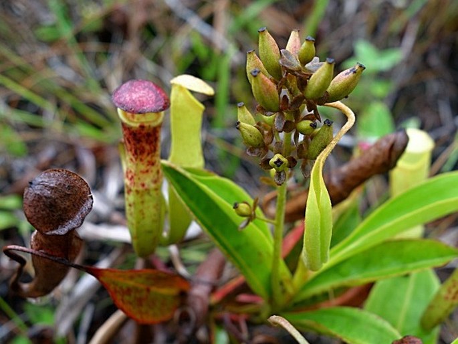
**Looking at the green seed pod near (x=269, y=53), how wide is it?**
The green seed pod near (x=269, y=53): about 0.8cm.

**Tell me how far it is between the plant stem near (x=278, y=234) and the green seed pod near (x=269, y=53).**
It's about 8.5cm.

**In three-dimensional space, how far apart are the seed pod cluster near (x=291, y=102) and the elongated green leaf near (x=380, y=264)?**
Just about 11.2cm.

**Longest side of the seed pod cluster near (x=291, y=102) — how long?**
Roughly 5.6cm at its longest.

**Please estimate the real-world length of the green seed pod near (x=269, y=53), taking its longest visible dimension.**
Maybe 2.0cm.

